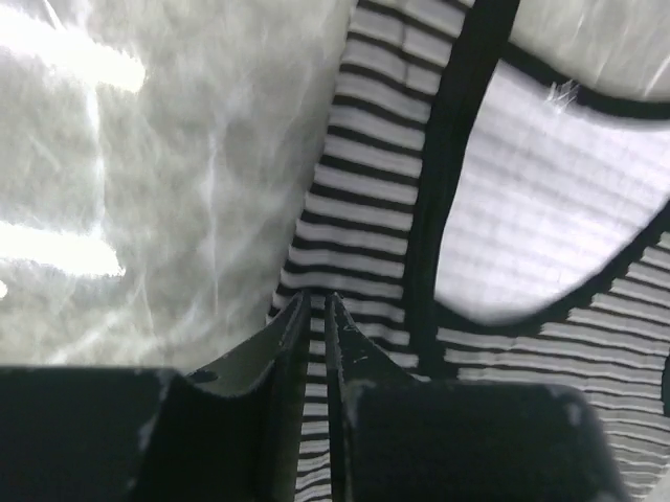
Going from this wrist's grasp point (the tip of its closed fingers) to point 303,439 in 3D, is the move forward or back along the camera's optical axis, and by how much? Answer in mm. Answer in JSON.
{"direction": "forward", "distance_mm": 26}

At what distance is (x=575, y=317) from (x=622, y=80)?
0.11 m

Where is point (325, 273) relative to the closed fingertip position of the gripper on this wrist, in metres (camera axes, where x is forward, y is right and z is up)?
(0.004, 0.003, 0.010)

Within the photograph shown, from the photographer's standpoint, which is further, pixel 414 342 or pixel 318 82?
pixel 414 342

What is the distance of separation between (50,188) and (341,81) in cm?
9.4

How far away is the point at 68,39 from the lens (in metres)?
0.11

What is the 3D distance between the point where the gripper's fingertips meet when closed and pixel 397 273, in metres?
0.04

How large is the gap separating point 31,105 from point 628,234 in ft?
0.79

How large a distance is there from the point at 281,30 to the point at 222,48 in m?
0.02

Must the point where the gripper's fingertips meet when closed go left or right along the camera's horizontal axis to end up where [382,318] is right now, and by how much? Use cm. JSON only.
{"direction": "right", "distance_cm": 2.6}

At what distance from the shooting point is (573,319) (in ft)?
0.67

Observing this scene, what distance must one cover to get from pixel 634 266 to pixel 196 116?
8.42 inches

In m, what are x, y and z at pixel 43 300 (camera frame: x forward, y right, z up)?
(0.129, -0.092, -0.015)

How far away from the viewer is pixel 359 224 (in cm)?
15.0

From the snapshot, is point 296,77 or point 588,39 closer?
point 296,77

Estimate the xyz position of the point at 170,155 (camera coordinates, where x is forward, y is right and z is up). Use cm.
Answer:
(12.5, -5.0, 3.0)

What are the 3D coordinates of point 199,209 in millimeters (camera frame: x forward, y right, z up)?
(133, -44, 14)

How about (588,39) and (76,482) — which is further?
(588,39)

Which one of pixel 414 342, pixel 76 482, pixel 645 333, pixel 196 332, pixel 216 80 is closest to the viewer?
pixel 76 482

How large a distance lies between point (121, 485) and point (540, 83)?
6.91 inches

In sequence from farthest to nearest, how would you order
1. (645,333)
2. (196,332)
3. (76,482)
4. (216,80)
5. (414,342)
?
(645,333), (414,342), (196,332), (216,80), (76,482)

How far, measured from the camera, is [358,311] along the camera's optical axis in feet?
0.54

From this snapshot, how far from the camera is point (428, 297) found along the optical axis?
172mm

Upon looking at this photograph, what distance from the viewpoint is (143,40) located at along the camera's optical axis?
113mm

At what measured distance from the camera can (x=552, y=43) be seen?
0.491 ft

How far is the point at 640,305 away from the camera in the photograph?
0.21m

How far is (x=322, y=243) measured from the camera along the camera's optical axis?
149 mm
